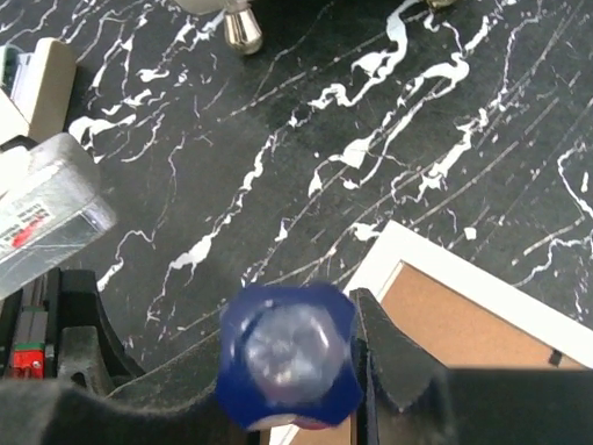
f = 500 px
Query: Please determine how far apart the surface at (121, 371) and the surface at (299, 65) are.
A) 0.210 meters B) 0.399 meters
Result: A) 0.210 meters
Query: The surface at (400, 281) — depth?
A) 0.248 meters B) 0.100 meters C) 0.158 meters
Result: A) 0.248 meters
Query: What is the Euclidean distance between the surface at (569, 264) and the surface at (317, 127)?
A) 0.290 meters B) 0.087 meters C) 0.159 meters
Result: C) 0.159 meters
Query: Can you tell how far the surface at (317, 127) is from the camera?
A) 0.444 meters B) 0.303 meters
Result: B) 0.303 meters
